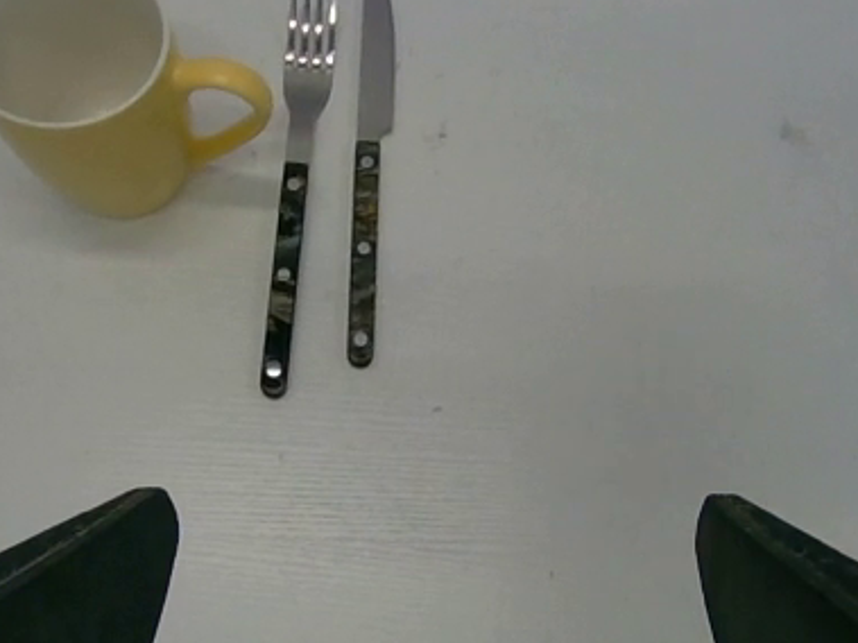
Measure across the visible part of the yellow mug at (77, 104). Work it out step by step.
Actual size ~ 7.9 cm
Edges: (30, 163), (158, 7)
Size in pixels = sqrt((158 - 30)**2 + (163 - 7)**2) = 202 px
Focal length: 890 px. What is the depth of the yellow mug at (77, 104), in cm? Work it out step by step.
Depth = focal length * actual size / size in pixels = 890 * 7.9 / 202 = 34.8 cm
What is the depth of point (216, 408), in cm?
40.3
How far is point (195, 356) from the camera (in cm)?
40.8
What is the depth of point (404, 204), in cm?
43.9
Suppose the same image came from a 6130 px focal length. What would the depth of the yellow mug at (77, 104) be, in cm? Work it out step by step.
Depth = focal length * actual size / size in pixels = 6130 * 7.9 / 202 = 239.7 cm
